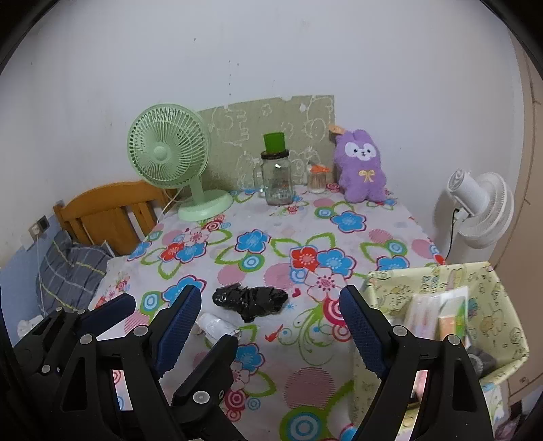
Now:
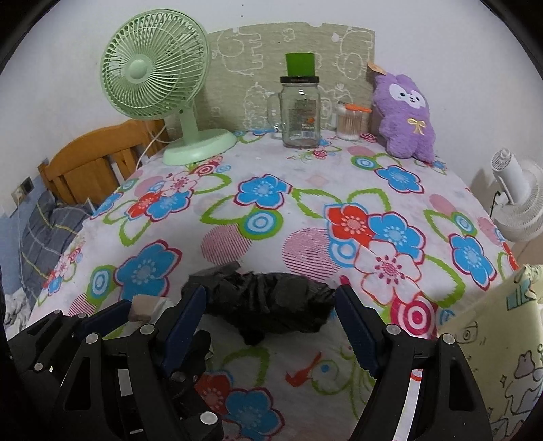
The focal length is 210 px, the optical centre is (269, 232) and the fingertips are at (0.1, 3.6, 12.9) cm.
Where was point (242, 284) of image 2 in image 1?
[242, 292]
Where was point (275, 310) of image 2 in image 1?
[258, 303]
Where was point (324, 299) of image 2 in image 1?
[279, 295]
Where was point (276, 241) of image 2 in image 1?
[260, 272]
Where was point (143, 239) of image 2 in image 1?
[178, 275]
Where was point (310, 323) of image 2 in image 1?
[274, 308]
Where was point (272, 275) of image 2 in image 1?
[256, 288]
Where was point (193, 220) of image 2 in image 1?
[210, 262]
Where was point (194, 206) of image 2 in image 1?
[209, 253]
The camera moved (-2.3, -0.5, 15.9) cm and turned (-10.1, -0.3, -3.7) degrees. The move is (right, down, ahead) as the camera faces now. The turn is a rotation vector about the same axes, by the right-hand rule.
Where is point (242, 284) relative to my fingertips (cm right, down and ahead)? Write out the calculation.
Same point in image 1: (242, 292)
Lens distortion: small
With the camera's turn undone = (242, 292) rotated by (10.1, 0.3, 3.7) degrees = (241, 252)
Parallax in y = 252 - 284 = -32 px
Pixels from centre = 252 - 232 = 20 px
Depth = (focal length * move down - pixels from centre * move ahead) / parallax = (210 * (-0.5) - 20 * 15.9) / (-32) = (-105 - 318) / (-32) = -423 / (-32) = 13.2 cm
Right of the camera ~ -1.8 cm
Down from the camera ~ 3.4 cm
Offset = (right, down, depth) - fingertips = (-1.8, 3.4, 13.2) - (0.1, 3.6, 12.9) = (-1.9, -0.2, 0.3) cm
Between the fingers? yes
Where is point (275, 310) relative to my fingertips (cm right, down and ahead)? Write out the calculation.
Same point in image 1: (258, 303)
Lens distortion: small
With the camera's turn undone = (258, 303) rotated by (10.1, 0.3, 3.7) degrees = (256, 263)
Parallax in y = 263 - 310 = -47 px
Pixels from centre = 263 - 232 = 31 px
Depth = (focal length * move down - pixels from centre * move ahead) / parallax = (210 * (-0.5) - 31 * 15.9) / (-47) = (-105 - 492.9) / (-47) = -597.9 / (-47) = 12.7 cm
Right of the camera ~ 0.4 cm
Down from the camera ~ 4.9 cm
Offset = (right, down, depth) - fingertips = (0.4, 4.9, 12.7) - (0.1, 3.6, 12.9) = (0.3, 1.3, -0.2) cm
Between the fingers? maybe
